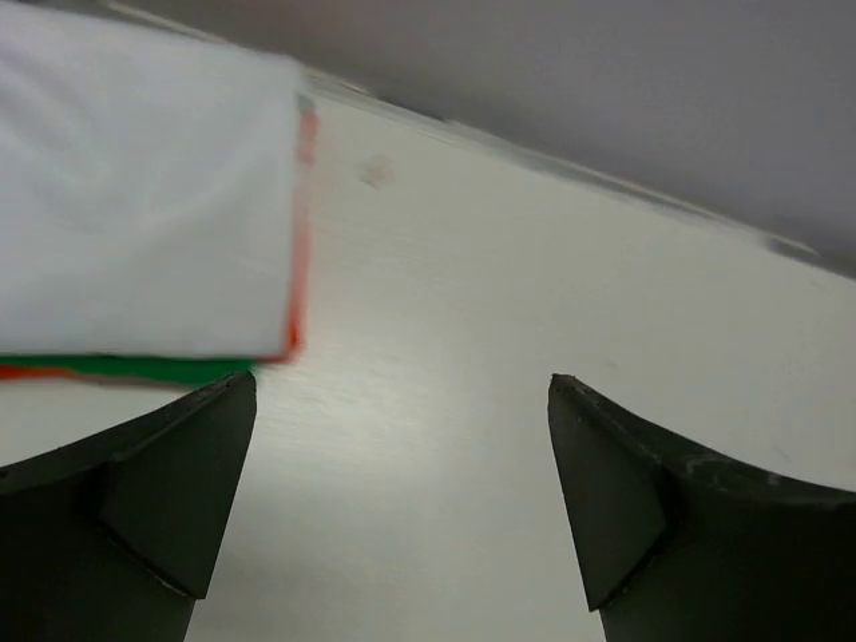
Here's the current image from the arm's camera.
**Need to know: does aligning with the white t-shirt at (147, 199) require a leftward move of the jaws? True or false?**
True

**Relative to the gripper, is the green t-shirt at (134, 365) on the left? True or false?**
True

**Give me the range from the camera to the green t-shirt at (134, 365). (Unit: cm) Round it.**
33 cm

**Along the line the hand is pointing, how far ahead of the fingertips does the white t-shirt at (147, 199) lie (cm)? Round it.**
19 cm

